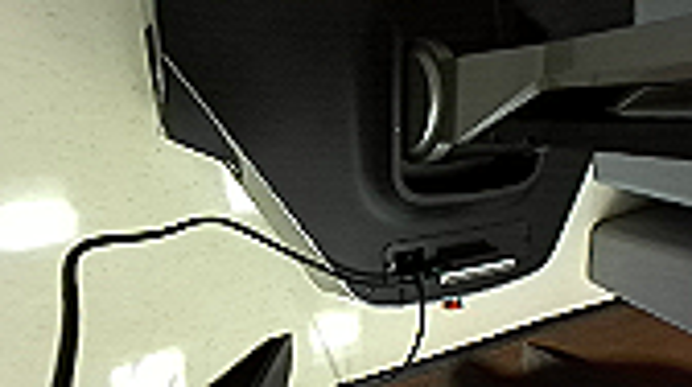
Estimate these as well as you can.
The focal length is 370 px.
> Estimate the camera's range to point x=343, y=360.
86.8 centimeters
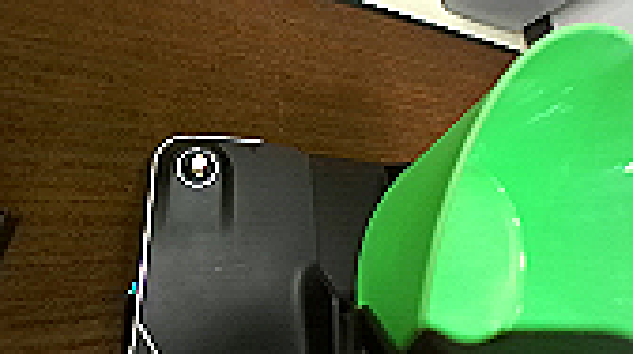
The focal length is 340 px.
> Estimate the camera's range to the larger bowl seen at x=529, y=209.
17.6 centimeters
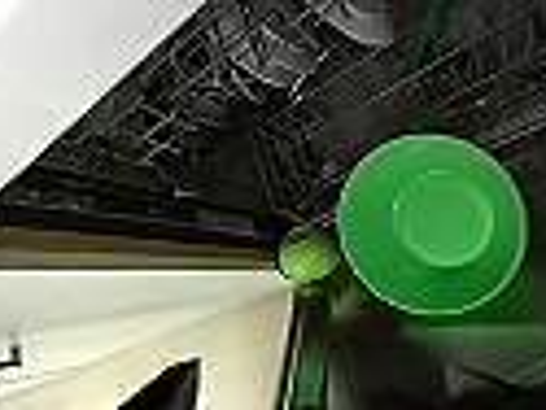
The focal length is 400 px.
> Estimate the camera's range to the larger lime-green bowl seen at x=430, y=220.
52.8 centimeters
